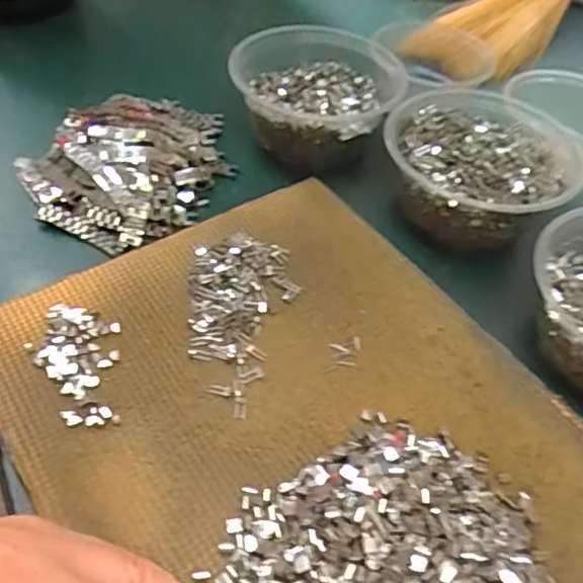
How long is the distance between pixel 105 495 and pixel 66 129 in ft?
0.991

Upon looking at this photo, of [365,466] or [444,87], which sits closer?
[365,466]

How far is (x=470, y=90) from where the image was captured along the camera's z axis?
466 mm

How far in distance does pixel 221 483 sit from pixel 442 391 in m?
0.135

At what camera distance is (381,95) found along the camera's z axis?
466 mm

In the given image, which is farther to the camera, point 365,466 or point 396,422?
point 396,422

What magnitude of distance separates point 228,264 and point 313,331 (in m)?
0.072

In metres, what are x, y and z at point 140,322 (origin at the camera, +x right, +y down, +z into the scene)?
(-0.090, 0.018, 0.348)

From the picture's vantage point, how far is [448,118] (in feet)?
1.372

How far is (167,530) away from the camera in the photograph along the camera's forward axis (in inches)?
10.76

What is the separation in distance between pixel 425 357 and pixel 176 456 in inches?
6.09

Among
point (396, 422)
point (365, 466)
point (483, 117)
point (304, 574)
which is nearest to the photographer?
point (304, 574)

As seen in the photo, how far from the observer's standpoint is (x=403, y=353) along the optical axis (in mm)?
351

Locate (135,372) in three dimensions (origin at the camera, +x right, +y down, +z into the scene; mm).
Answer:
(-87, 45, 326)

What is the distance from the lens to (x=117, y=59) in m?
0.764

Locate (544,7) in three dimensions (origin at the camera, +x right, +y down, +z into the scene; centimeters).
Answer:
(25.5, -28.7, 59.4)

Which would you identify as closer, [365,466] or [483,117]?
[365,466]

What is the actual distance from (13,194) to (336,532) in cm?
32.3

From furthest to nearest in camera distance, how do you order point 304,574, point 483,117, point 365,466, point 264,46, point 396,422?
point 264,46 → point 483,117 → point 396,422 → point 365,466 → point 304,574

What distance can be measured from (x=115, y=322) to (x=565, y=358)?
0.848 feet

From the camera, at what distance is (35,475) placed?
28.7 centimetres

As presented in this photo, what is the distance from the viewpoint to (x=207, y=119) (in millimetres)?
491

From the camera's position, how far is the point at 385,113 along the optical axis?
0.421 meters
